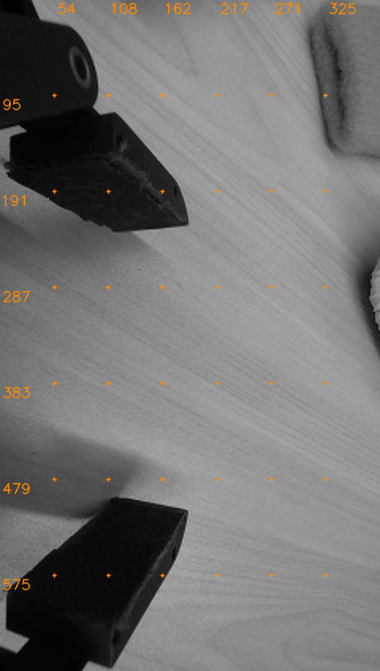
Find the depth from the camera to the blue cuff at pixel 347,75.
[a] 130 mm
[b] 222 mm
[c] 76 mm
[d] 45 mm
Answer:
a
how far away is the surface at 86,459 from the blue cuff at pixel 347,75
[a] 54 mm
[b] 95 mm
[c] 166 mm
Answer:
c
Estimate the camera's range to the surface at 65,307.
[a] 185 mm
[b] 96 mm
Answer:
b
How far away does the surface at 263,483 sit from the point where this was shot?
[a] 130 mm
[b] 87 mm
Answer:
a
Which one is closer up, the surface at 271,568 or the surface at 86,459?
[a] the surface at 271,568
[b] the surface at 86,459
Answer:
b
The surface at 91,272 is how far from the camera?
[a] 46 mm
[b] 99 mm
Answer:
b
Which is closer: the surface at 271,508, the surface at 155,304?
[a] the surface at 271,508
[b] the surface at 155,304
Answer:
b
